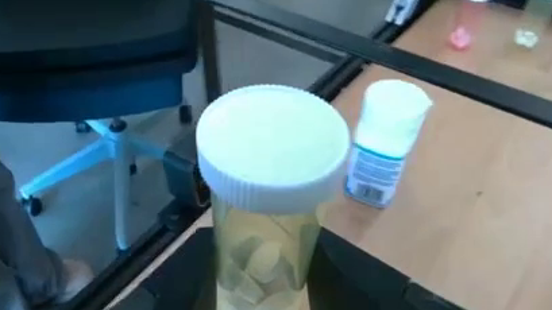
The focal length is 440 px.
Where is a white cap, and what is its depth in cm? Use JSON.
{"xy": [271, 134], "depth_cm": 7.9}
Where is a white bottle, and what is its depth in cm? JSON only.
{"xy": [397, 103], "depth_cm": 27.5}
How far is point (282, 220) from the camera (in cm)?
8.0
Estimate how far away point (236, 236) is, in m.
0.087
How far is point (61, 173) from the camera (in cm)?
135.5
